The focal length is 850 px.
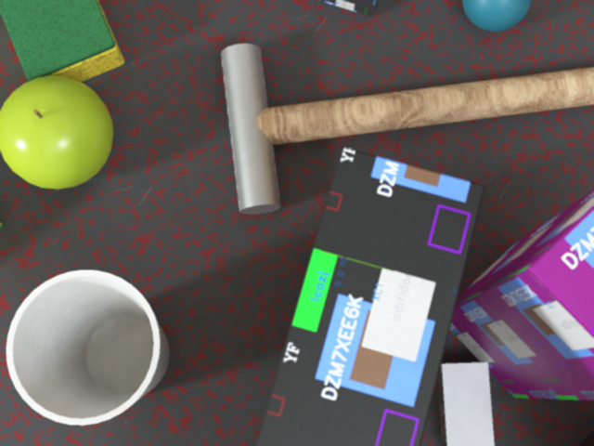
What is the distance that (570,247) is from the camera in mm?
337

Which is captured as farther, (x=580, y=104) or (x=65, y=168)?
(x=580, y=104)

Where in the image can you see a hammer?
(367, 114)

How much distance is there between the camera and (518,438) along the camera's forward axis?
1.782ft

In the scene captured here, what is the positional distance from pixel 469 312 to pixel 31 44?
0.33 m

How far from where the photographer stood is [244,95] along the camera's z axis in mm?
560

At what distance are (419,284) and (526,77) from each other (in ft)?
0.89

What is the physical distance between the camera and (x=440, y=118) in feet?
1.85

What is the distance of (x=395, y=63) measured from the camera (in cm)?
59.2

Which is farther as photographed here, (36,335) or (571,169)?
(571,169)

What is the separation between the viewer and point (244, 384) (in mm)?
550

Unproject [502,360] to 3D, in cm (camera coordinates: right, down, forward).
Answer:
(11.9, 7.9, 49.4)

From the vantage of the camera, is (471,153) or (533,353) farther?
(471,153)

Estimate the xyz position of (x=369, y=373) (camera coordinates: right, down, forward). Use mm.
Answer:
(29, 60, 339)

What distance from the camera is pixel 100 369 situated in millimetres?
548

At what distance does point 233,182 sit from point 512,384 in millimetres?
222

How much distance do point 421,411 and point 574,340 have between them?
7.4cm

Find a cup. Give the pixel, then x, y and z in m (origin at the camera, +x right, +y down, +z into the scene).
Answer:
[85,347], at (-0.135, 0.080, 0.548)

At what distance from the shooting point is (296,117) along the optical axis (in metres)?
0.56
